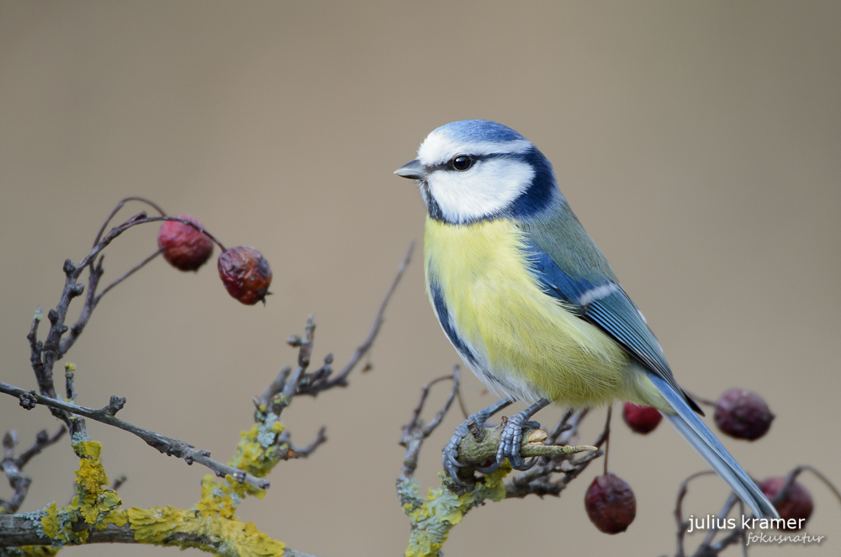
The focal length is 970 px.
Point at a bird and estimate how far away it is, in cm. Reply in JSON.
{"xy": [539, 298], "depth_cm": 19.8}
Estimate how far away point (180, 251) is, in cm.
17.4
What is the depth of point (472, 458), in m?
0.170
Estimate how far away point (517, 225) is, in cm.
20.5
